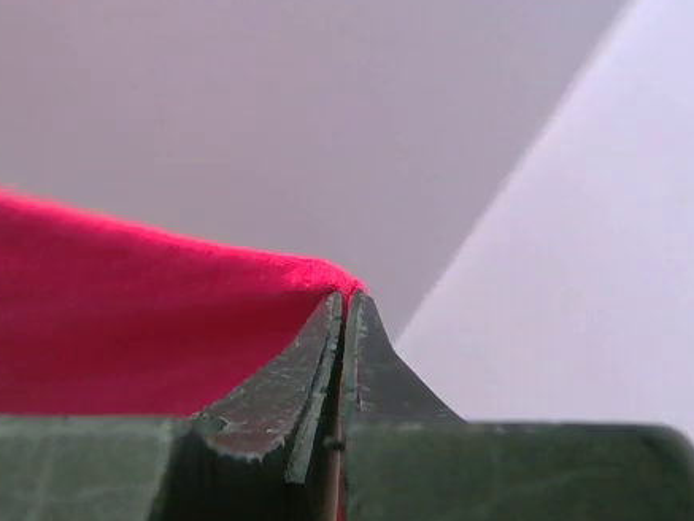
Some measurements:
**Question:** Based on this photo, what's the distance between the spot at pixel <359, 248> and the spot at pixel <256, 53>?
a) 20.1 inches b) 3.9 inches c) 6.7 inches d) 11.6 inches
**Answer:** d

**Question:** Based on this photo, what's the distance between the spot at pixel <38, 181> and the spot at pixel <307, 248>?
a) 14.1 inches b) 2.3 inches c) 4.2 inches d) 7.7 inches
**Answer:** a

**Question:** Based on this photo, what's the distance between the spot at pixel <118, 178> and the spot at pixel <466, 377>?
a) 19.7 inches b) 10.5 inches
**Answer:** a

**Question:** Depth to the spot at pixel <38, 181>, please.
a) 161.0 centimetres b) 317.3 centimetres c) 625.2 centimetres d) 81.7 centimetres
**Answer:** d

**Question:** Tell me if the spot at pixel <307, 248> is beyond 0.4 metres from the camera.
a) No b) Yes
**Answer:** b

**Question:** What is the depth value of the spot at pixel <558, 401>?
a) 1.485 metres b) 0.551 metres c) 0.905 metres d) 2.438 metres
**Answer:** b

